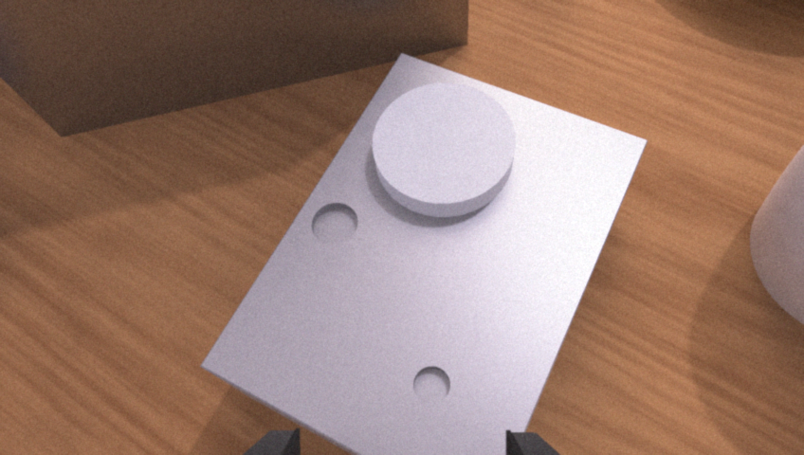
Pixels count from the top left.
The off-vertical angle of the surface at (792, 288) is 6°.
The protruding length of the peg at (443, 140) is 1.0cm.
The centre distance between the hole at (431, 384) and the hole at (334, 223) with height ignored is 6.7cm.
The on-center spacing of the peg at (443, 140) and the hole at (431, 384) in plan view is 8.4cm.
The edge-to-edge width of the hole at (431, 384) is 1.2cm.
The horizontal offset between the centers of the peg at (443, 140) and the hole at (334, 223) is 4.8cm.
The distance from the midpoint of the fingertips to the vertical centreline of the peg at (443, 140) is 10.9cm.
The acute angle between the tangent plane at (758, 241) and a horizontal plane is 83°.
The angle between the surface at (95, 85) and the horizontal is 90°.
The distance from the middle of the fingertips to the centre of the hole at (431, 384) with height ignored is 2.5cm.
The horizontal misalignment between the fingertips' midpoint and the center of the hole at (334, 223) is 8.6cm.
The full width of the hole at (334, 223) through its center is 1.7cm.
